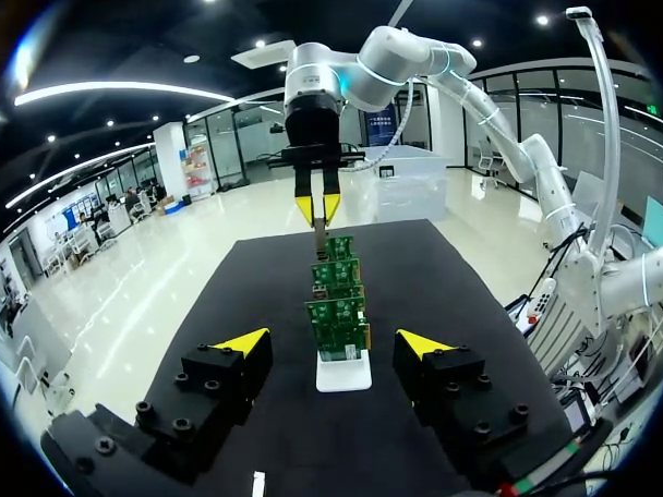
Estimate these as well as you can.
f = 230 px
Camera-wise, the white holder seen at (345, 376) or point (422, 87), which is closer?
The nearer one is the white holder seen at (345, 376).
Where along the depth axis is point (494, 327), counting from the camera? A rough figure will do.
The depth is 319mm.
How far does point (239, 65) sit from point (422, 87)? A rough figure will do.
Roughly 4159mm in a straight line.
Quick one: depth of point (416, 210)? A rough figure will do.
Point (416, 210) sits about 2424mm away.
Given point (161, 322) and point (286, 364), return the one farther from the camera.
Point (161, 322) lies farther out.
